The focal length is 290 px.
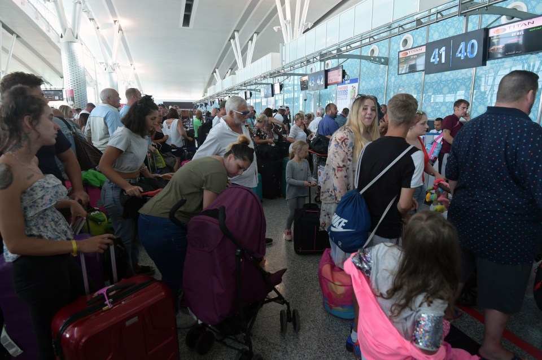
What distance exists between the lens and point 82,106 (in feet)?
31.5

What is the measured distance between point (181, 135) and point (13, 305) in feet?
16.3

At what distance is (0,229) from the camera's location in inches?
47.8

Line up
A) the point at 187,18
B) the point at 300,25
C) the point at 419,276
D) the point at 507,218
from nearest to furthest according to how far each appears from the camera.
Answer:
the point at 419,276 < the point at 507,218 < the point at 300,25 < the point at 187,18

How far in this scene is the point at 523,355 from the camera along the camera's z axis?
198 centimetres

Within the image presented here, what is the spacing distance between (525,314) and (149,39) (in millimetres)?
27170

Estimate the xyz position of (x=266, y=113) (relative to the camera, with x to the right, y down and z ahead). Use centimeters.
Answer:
(-11, -173, 752)

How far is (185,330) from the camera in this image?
2.27 meters

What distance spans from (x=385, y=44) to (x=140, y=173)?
9082mm

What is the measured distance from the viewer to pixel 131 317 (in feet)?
4.65

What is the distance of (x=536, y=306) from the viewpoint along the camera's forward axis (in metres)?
2.54

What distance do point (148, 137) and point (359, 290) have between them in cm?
323

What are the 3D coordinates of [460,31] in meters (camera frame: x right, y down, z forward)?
(4.56, -3.58, 6.95)

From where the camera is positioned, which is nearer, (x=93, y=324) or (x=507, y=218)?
(x=93, y=324)

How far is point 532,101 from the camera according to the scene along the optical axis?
67.2 inches

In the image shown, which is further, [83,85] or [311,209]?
[83,85]

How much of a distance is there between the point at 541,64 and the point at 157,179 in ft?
23.2

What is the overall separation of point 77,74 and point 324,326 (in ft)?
34.4

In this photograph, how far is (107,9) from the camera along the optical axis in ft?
56.1

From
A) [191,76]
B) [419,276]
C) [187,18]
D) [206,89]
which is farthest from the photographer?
[206,89]

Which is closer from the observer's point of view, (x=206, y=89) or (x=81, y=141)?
(x=81, y=141)

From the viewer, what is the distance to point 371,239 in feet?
6.64

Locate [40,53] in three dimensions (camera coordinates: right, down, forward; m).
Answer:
(-20.05, -11.00, 25.17)
